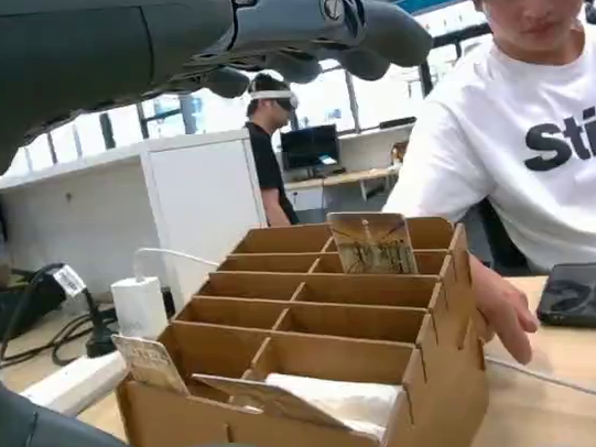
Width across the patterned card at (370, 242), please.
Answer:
about 5.1 centimetres
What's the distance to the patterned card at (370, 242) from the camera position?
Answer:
about 30.3 centimetres
